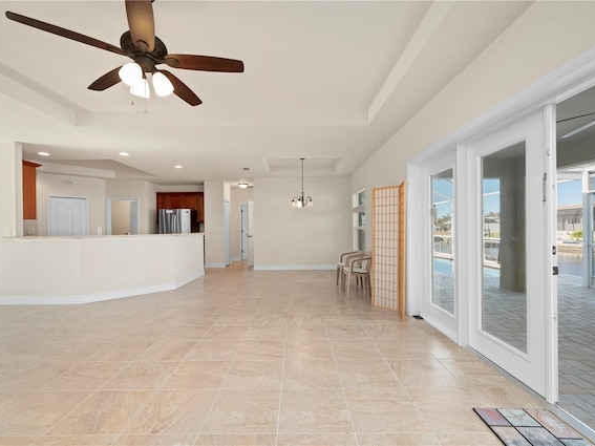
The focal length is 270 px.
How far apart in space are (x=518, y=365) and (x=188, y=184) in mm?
9235

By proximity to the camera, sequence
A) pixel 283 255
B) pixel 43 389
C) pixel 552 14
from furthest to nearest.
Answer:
1. pixel 283 255
2. pixel 43 389
3. pixel 552 14

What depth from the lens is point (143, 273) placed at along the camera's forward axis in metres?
5.20

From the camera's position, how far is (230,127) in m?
3.91

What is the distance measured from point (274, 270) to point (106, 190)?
18.5 ft

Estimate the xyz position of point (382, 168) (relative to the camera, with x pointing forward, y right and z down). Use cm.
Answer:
(496, 156, -100)

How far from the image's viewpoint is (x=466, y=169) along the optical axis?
2.74m

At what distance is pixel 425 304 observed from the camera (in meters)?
3.65

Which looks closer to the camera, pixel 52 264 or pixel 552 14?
pixel 552 14

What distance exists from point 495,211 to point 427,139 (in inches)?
45.9

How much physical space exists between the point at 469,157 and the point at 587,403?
6.92ft

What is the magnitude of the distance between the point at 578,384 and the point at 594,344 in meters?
1.12

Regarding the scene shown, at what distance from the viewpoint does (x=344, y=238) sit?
320 inches

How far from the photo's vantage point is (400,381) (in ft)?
7.27

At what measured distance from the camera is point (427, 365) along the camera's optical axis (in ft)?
8.09

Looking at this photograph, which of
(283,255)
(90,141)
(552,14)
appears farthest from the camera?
(283,255)

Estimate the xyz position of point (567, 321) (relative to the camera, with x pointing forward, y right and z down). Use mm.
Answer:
(3561, 3537, 1294)

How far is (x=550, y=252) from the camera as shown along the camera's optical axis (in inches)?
73.6

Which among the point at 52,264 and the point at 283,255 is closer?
the point at 52,264

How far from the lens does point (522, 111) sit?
2005 mm

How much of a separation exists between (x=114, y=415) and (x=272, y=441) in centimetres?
112

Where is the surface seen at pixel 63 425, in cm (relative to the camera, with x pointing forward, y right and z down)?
(175, -153, 132)
